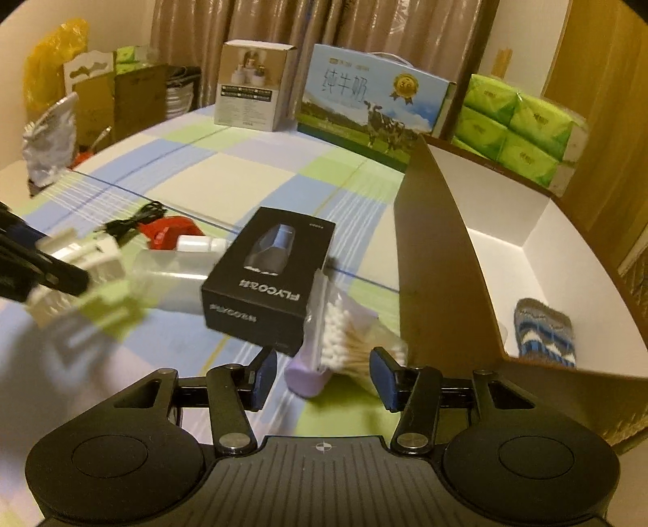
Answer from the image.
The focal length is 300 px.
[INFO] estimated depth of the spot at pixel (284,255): 9.3 inches.
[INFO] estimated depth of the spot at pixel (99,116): 31.1 inches.
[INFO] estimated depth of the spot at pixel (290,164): 18.3 inches.
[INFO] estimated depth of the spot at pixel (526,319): 10.8 inches.
